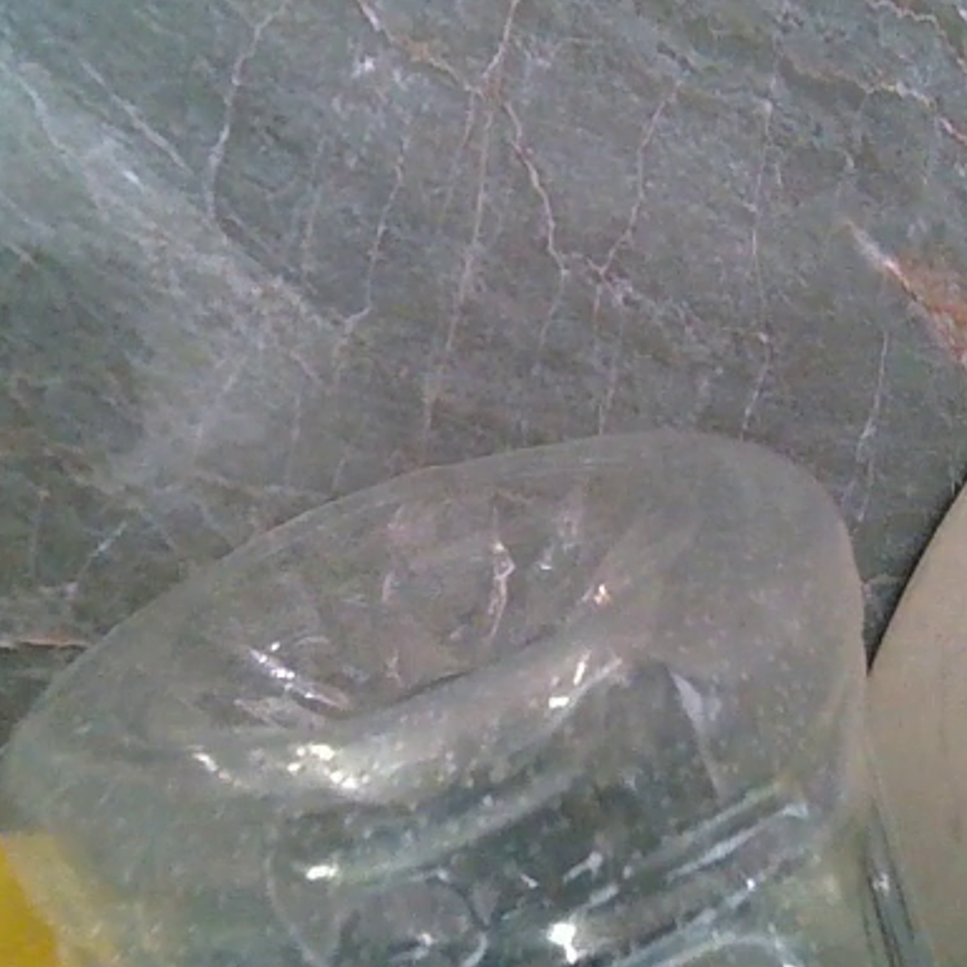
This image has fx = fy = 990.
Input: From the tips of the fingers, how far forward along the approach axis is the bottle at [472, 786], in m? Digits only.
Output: 0.008
